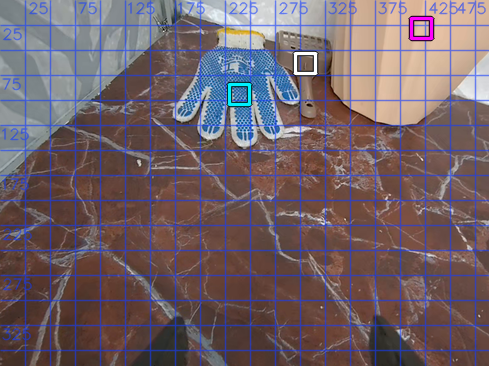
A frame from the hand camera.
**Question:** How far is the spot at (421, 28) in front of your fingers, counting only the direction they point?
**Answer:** Approx. 23.3 cm

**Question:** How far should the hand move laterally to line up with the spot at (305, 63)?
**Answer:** Right: 4.7 cm

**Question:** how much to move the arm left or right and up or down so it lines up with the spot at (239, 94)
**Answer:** Left: 4.3 cm and up: 0.5 cm

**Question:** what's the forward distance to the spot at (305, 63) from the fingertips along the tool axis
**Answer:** Approx. 37.6 cm

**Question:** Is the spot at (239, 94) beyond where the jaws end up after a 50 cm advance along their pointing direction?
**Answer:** No

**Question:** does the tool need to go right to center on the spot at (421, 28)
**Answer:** Yes

